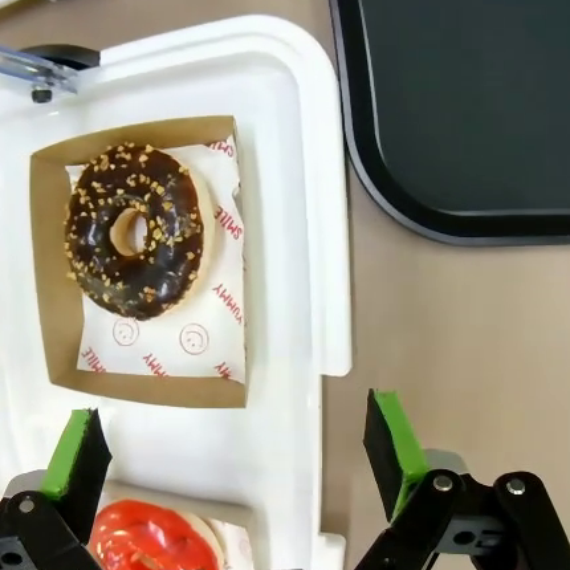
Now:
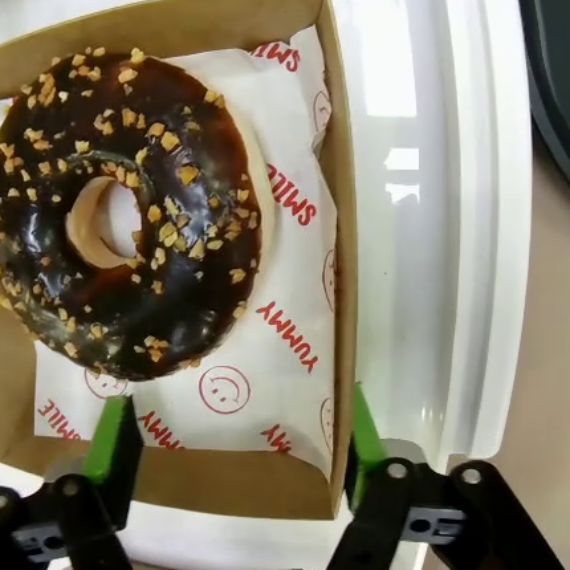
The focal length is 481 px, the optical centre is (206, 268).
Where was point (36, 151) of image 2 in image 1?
[97, 193]
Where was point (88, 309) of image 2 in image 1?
[117, 274]
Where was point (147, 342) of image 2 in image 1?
[145, 290]
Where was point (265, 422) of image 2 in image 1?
[217, 359]
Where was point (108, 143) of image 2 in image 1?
[132, 191]
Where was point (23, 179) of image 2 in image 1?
[89, 207]
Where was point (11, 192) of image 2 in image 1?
[82, 214]
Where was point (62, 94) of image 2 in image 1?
[112, 166]
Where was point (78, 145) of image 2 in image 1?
[118, 191]
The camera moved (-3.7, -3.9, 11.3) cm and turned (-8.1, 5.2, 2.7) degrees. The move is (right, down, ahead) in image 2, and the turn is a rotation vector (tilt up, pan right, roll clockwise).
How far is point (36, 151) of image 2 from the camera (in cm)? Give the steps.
Match in image 1: (97, 193)
Lens distortion: too large to triangulate
Depth by eye: about 12.1 cm
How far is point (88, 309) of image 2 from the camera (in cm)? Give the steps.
Match in image 1: (117, 274)
Lens distortion: small
Without the rotation = (117, 274) rotated by (8.1, -5.2, -2.7) degrees = (69, 210)
Shift in y = 210 - 309 = -99 px
Pixels from centre = 210 - 268 = -58 px
Depth = (focal length * move down - pixels from centre * move ahead) / shift = (481 * (-3.9) - (-58) * 11.3) / (-99) = (-1875.9 - (-655.4)) / (-99) = -1220.5 / (-99) = 12.3 cm
